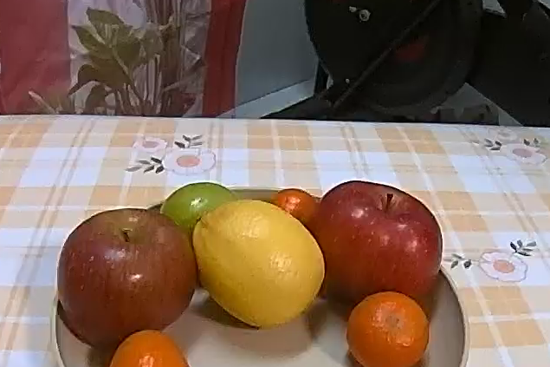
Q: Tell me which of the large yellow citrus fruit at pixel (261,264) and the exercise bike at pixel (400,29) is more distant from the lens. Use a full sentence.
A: When the large yellow citrus fruit at pixel (261,264) and the exercise bike at pixel (400,29) are compared by camera distance, the farther is the exercise bike.
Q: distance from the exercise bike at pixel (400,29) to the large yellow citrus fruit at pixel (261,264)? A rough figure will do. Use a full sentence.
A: From the exercise bike at pixel (400,29) to the large yellow citrus fruit at pixel (261,264) it is 120 cm.
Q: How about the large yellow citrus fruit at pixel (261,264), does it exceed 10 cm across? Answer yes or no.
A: no
